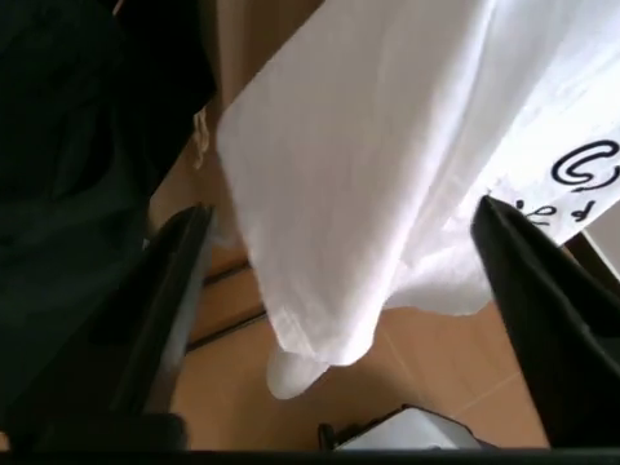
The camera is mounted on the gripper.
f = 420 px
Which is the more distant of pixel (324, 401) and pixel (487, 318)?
pixel (487, 318)
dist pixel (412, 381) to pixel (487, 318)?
0.349 metres
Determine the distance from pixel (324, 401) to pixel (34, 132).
1.079 metres
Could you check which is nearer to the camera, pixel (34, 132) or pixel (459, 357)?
pixel (34, 132)
